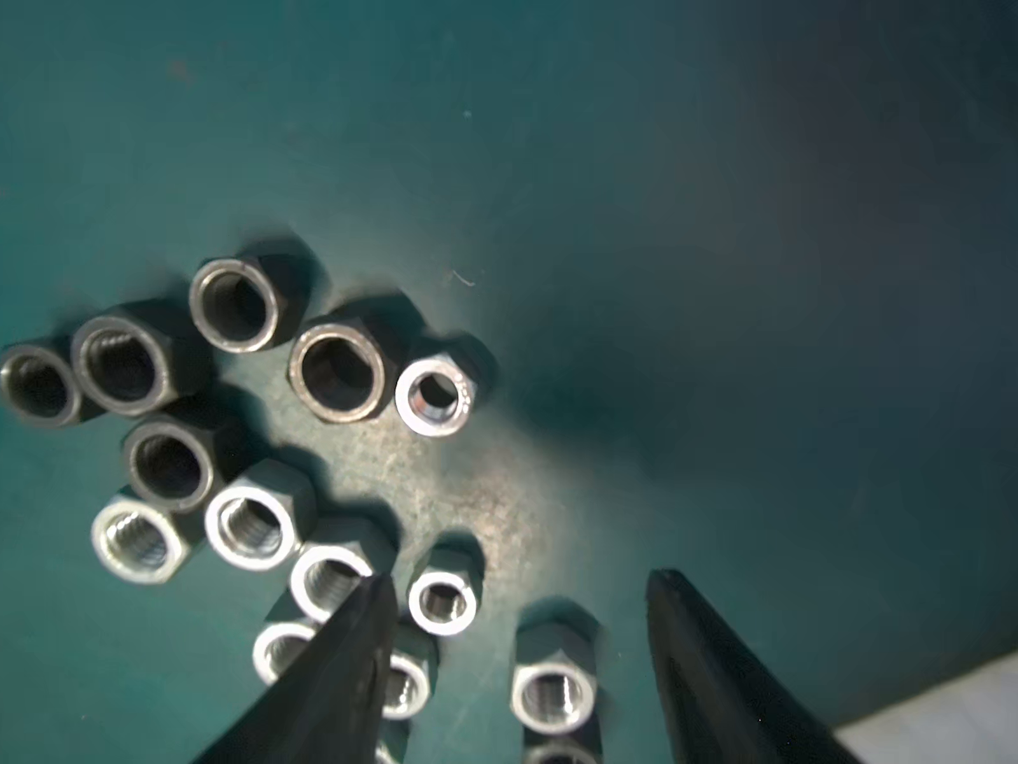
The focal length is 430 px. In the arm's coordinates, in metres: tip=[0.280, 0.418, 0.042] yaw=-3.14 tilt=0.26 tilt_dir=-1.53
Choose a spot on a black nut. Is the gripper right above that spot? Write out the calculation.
Black nut: pixel (39, 386)
Spot straight below the gripper: (527, 544)
Gap right in the picture ≈ -0.125 m
Gap up in the picture ≈ 0.043 m
Picture right, in the arm's axes = (cos(yaw), sin(yaw)) = (cos(-3.14), sin(-3.14)) = (-1.000, -0.002)
Picture up, in the arm's axes = (-sin(yaw), cos(yaw)) = (0.002, -1.000)
Move = gap right × picture right + gap up × picture up = -0.125 × (-1.000, -0.002) + 0.043 × (0.002, -1.000) = (0.125, -0.043) m
Target = tip + move = (0.280, 0.418) + (0.125, -0.043) = (0.405, 0.375) m
Length of the move = √(0.125² + (-0.043)²) = 0.132 m
Lined up (within 0.02 m)? 0.132 ≥ 0.02, so no
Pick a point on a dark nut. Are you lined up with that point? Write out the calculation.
Dark nut: pixel (247, 298)
Spot straight below the gripper: (527, 544)
Gap right in the picture ≈ -0.071 m
Gap up in the picture ≈ 0.064 m
Picture right, in the arm's axes = (cos(yaw), sin(yaw)) = (cos(-3.14), sin(-3.14)) = (-1.000, -0.002)
Picture up, in the arm's axes = (-sin(yaw), cos(yaw)) = (0.002, -1.000)
Move = gap right × picture right + gap up × picture up = -0.071 × (-1.000, -0.002) + 0.064 × (0.002, -1.000) = (0.071, -0.064) m
Target = tip + move = (0.280, 0.418) + (0.071, -0.064) = (0.351, 0.354) m
Length of the move = √(0.071² + (-0.064)²) = 0.096 m
Lined up (within 0.02 m)? 0.096 ≥ 0.02, so no
